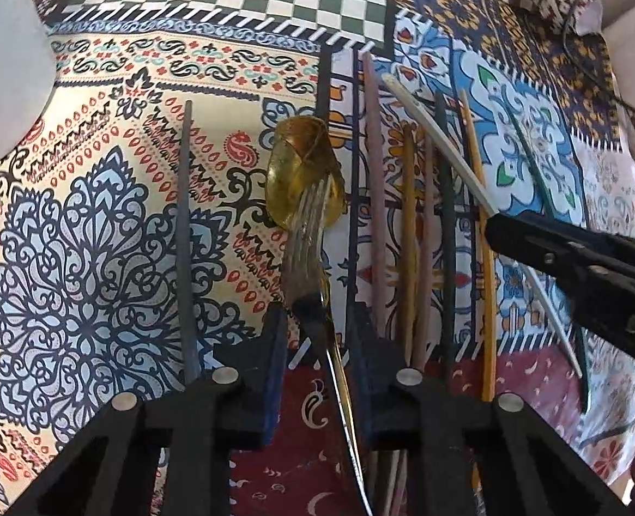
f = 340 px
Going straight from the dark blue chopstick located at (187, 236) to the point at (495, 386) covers 17 centimeters.
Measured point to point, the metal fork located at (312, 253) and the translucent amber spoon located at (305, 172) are 3 centimeters apart.
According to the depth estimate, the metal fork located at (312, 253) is 12 centimeters from the camera.
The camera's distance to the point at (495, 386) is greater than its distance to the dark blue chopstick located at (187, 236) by 3 centimeters.
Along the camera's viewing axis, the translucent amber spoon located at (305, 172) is 13 centimeters out.
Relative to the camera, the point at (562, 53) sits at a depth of 23 centimeters.
